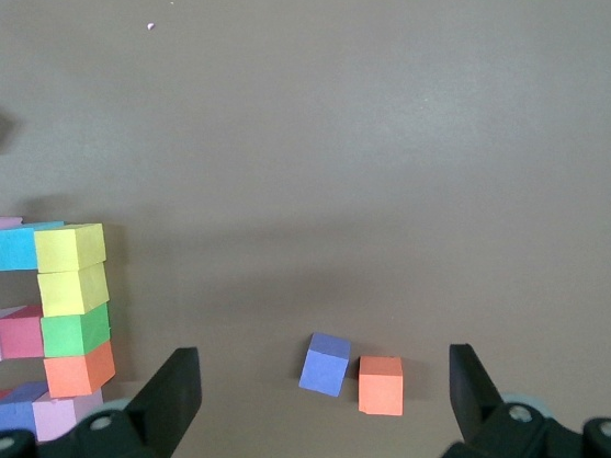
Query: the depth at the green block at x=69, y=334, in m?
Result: Roughly 0.595 m from the viewpoint.
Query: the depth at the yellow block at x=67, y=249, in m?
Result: Roughly 0.581 m from the viewpoint.
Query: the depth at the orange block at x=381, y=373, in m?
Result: Roughly 0.606 m from the viewpoint.
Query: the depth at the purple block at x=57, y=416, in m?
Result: Roughly 0.603 m from the viewpoint.
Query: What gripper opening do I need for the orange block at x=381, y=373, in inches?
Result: My estimate is 2.4 in.
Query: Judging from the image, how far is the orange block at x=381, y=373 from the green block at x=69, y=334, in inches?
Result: 17.5 in or so.
